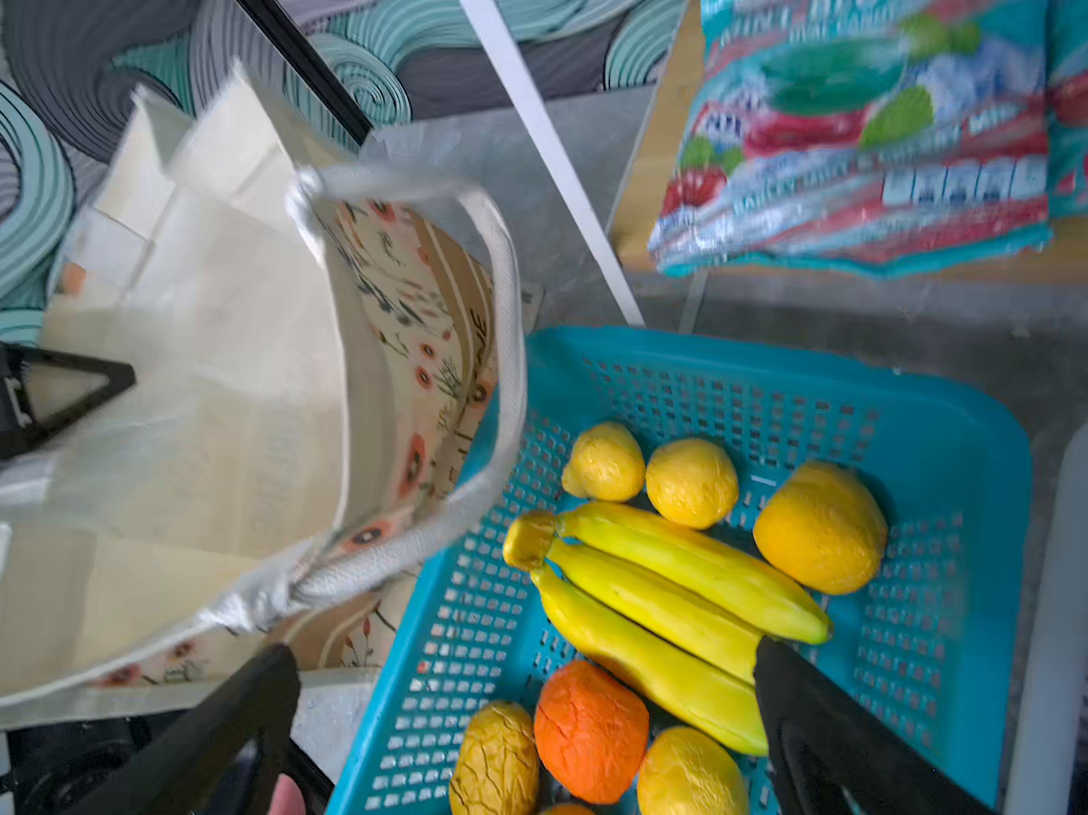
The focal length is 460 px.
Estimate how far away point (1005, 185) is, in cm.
14.8
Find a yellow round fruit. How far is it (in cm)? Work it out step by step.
Location: (691, 483)
Endpoints: (646, 484), (737, 484)
Span in pixels = 737 - 646 = 91 px
Actual span ≈ 5.5 cm
Depth = focal length * actual span / span in pixels = 460 * 5.5 / 91 = 27.8 cm
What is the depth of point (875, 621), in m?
0.246
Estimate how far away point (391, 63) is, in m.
0.665
